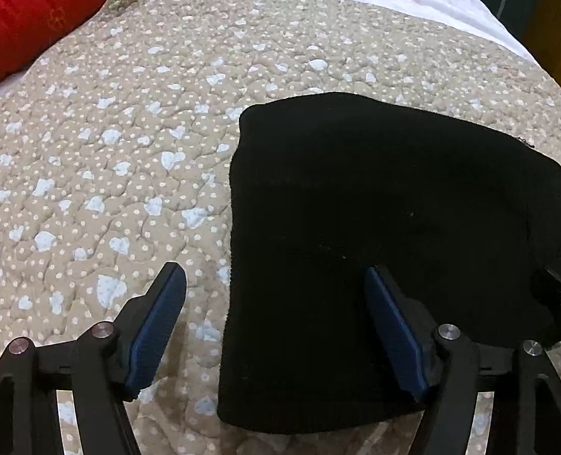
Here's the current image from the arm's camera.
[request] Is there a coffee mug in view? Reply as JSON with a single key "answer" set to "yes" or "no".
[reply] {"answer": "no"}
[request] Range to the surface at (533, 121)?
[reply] 26.5 cm.
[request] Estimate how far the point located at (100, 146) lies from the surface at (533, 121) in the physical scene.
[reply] 44.1 cm.
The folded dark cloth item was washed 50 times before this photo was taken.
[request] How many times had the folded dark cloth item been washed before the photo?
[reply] 50 times
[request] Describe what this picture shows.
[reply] A folded black cloth item lies on a beige fabric with a whitish star-like pattern, with dark gripper fingers reaching in from the bottom and something red in the top left corner.
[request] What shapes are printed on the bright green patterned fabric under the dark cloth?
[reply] The patterned fabric is beige rather than bright green, and it has small whitish star-like shapes on it.
